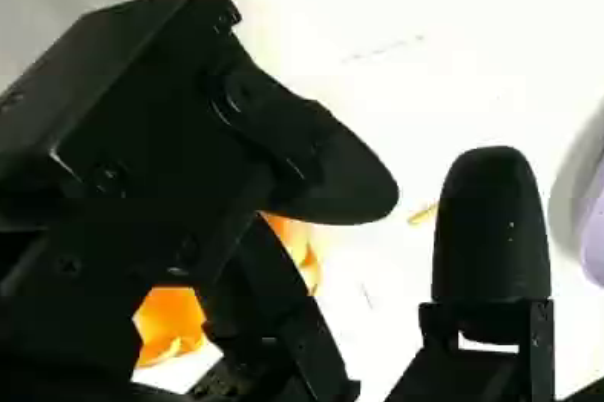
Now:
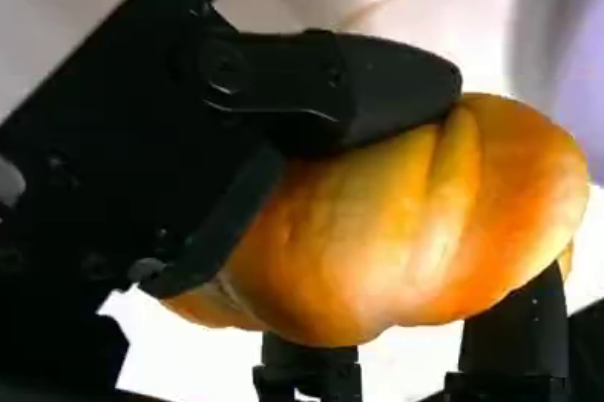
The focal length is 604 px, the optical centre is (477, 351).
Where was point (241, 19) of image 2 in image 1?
hidden
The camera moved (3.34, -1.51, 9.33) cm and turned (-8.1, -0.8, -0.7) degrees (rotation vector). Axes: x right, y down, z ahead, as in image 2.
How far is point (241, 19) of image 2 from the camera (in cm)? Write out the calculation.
Same point in image 1: hidden, so can't triangulate
Estimated depth: about 16.6 cm
